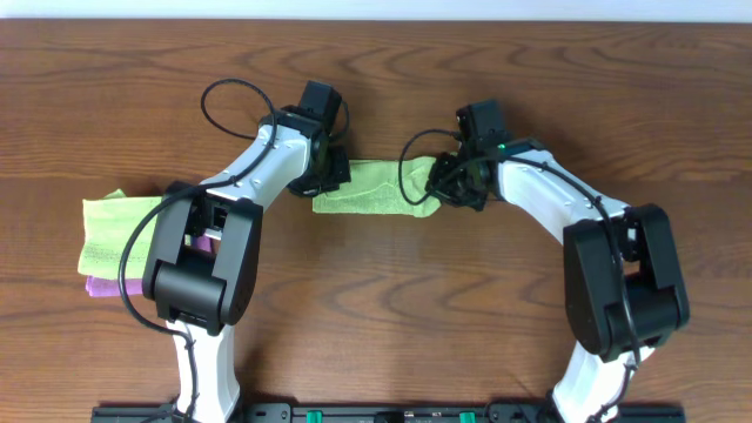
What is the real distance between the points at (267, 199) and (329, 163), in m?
0.25
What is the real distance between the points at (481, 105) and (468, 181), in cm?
11.5
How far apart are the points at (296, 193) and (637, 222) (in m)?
0.52
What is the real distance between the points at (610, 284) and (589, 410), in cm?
22.2
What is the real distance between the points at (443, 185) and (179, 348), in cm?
44.9
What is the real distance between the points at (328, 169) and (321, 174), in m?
0.02
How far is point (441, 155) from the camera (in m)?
0.84
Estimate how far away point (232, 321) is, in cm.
52.5
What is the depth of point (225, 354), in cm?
61.5
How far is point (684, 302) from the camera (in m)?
0.49
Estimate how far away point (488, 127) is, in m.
0.73
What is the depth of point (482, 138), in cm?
73.1
